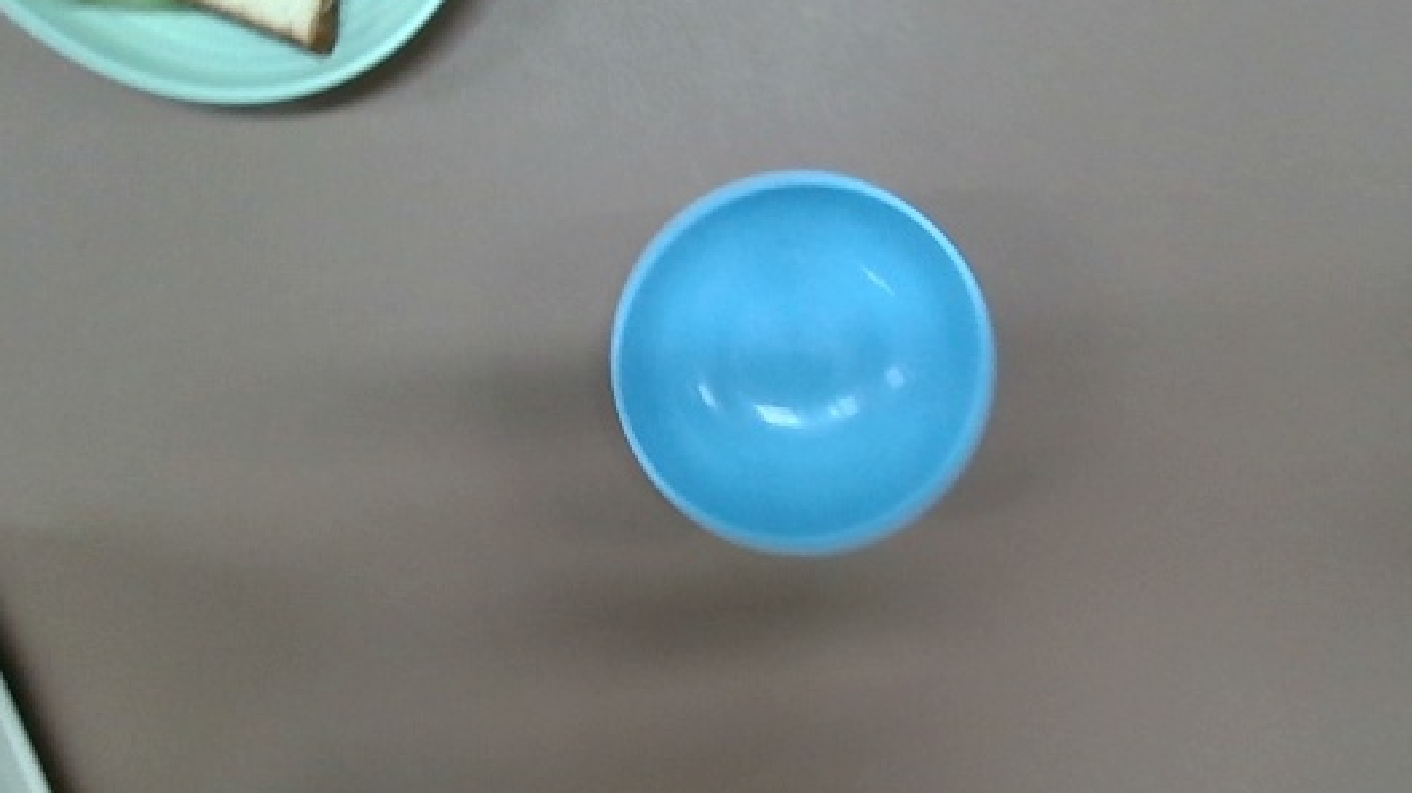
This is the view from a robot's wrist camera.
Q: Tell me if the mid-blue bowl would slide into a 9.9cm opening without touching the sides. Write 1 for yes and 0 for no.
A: 0
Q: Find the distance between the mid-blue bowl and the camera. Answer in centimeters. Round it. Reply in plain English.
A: 40cm from the camera.
